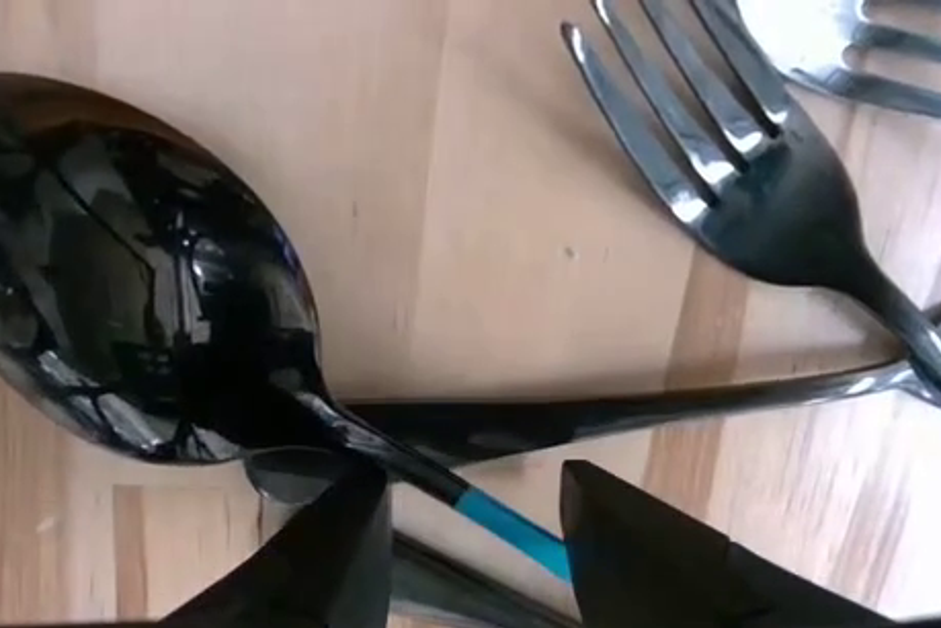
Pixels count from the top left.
Would shoving the thin teal-handled spoon at (132, 308) leftward bring it closer to the middle of the picture?

No.

Is nudging the thin teal-handled spoon at (132, 308) to the right in the camera frame the way to close the gap between it and the gripper?

Yes.

In a NumPy image array indexed as img[row, col] with row 0 at the top, is the row index of the thin teal-handled spoon at (132, 308) larger than that of the dark fork at (726, 167)?

Yes.

